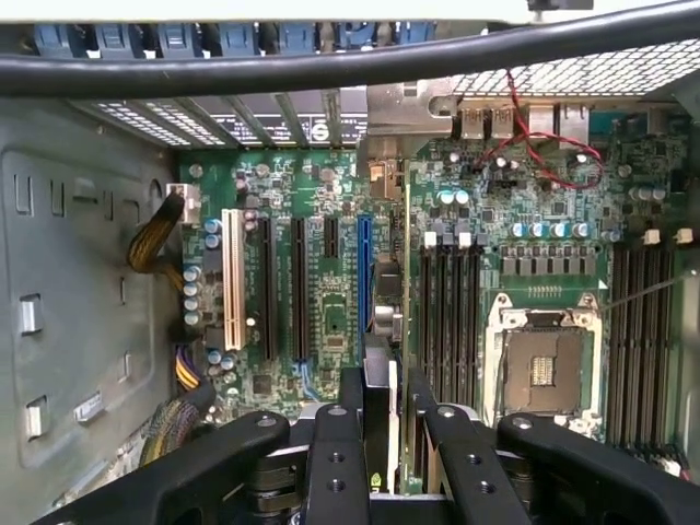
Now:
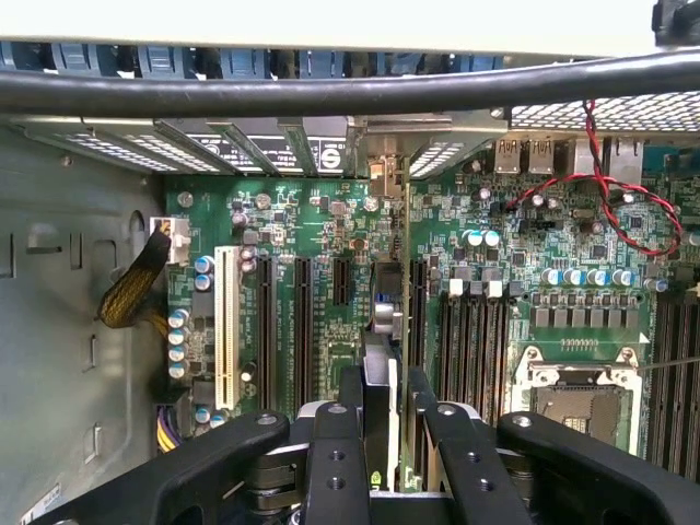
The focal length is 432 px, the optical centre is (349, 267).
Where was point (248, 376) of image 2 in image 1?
[253, 321]
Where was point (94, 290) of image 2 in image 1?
[123, 241]
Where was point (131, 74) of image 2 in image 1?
[154, 54]
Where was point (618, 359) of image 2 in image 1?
[580, 303]
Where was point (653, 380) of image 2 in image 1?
[612, 322]
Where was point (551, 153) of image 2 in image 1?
[511, 120]
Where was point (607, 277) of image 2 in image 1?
[567, 229]
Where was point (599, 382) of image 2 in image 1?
[563, 324]
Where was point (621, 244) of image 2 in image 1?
[580, 201]
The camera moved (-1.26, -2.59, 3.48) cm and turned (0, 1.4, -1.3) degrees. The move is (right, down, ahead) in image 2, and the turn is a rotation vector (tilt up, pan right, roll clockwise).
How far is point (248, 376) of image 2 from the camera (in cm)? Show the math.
Match in image 1: (253, 321)
Lens distortion: small
Corrected for the turn = (253, 321) rotated by (0, -1.4, 1.3) degrees = (241, 319)
Disparity in y = 319 − 376 = -57 px
Pixels from centre = 319 − 267 = 52 px
Depth = (focal length × move down − pixels from centre × move ahead) ÷ disparity = (432 × (-2.59) − 52 × 3.48) ÷ (-57) = (-1118.88 − 180.96) ÷ (-57) = -1299.84 ÷ (-57) = 22.8 cm
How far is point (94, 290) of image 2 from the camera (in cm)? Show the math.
Match in image 1: (123, 241)
Lens distortion: small
Corrected for the turn = (123, 241) rotated by (0, -1.4, 1.3) degrees = (110, 235)
Disparity in y = 235 − 290 = -55 px
Pixels from centre = 235 − 267 = -32 px
Depth = (focal length × move down − pixels from centre × move ahead) ÷ disparity = (432 × (-2.59) − (-32) × 3.48) ÷ (-55) = (-1118.88 − (-111.36)) ÷ (-55) = -1007.52 ÷ (-55) = 18.3 cm
